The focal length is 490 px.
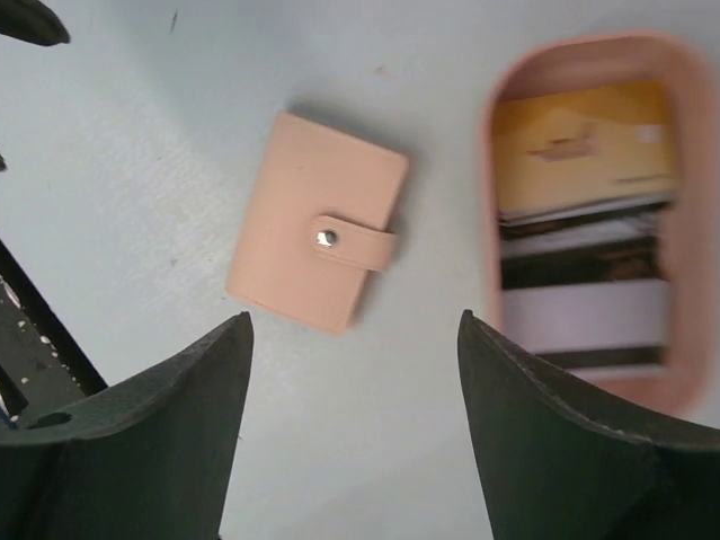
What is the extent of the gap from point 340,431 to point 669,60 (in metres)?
0.26

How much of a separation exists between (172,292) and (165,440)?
228mm

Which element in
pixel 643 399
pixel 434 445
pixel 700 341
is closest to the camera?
pixel 700 341

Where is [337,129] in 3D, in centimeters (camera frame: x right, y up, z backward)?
(-1.2, 7.7, -26.6)

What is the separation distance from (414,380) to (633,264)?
13.6 centimetres

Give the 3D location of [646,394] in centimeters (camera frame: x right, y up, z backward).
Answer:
(15.4, -6.7, -26.0)

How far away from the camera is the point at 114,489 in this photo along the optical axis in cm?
6.4

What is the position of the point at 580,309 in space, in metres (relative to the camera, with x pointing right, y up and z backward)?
(0.118, -0.021, -0.258)

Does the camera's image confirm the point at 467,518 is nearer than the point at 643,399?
No

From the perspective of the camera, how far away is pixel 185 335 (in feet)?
0.98

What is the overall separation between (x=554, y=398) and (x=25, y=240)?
322 mm

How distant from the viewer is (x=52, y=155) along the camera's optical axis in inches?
11.17

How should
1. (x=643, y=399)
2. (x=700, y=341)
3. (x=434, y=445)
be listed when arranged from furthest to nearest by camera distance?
1. (x=434, y=445)
2. (x=643, y=399)
3. (x=700, y=341)

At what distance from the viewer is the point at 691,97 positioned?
0.716ft

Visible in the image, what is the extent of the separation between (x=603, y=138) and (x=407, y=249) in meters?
0.11

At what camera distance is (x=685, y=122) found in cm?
22.7

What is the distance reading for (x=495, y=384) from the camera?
4.33 inches

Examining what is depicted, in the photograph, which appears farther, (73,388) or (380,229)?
(73,388)

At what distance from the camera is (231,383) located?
0.12 metres

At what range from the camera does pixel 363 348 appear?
28.9 cm

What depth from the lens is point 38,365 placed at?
310 mm

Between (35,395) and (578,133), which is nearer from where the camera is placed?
(578,133)

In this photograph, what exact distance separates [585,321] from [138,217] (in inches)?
10.24
